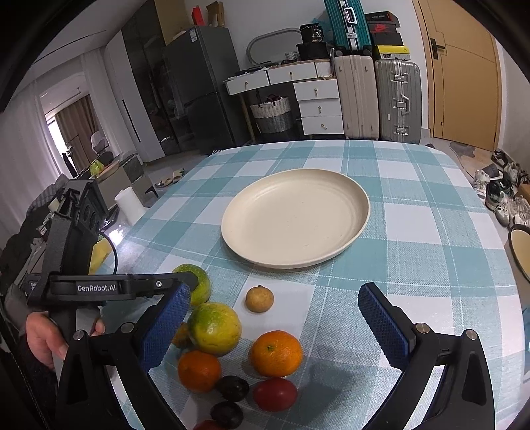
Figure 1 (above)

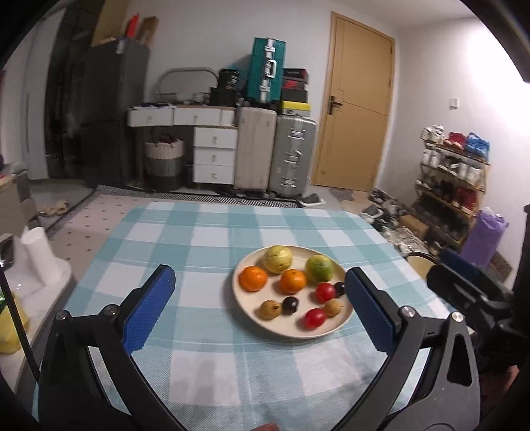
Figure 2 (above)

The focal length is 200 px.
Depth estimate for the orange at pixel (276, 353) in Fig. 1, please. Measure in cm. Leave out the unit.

12.8

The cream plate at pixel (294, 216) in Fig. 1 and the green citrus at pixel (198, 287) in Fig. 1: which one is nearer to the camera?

green citrus

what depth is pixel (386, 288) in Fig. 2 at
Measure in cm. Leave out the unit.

32.5

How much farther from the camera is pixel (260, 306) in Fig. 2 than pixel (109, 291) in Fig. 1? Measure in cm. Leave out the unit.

17.3

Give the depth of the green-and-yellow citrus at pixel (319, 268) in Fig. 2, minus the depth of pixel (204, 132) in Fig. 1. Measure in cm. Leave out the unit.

-160.0

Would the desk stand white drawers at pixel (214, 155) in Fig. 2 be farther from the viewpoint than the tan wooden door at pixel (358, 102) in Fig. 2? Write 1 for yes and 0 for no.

0

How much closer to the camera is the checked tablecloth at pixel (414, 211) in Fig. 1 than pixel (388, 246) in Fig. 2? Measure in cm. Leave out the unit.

22.5

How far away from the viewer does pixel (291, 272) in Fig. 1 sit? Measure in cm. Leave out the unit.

21.9

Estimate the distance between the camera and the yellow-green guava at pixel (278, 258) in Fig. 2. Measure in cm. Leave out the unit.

32.3

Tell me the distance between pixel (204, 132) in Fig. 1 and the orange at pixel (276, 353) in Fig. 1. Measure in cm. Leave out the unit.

224.2

